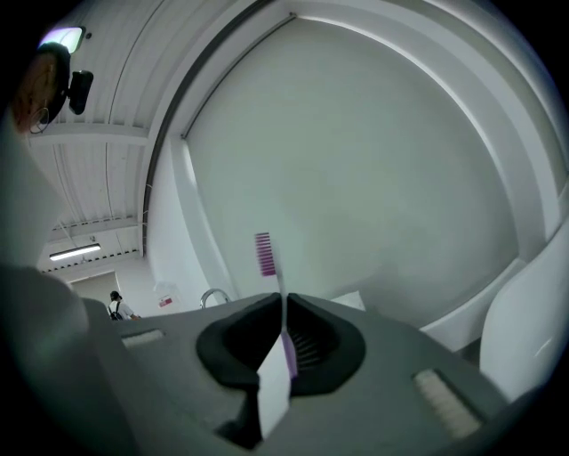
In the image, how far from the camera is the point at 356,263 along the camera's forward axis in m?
0.459

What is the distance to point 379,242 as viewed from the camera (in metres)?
0.416

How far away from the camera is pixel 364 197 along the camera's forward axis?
1.411 feet

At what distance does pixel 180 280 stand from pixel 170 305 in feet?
1.645

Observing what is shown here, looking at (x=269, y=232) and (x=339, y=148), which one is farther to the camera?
(x=269, y=232)

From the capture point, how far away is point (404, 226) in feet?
1.222

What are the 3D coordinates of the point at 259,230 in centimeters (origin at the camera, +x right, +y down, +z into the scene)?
(-13.5, 1.8, 66.4)

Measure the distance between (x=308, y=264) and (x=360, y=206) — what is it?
0.311 meters

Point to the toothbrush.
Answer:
[264, 255]

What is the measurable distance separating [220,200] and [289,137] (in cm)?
56.6

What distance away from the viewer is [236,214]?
742mm

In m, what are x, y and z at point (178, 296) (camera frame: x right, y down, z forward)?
(-1.259, 0.811, 1.217)

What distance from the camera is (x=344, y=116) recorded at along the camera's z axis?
1.380 feet

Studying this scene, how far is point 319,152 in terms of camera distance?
488mm

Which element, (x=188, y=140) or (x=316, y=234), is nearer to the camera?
(x=316, y=234)

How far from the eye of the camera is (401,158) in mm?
351

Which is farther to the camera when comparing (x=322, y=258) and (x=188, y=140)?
(x=188, y=140)

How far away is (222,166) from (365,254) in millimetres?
914
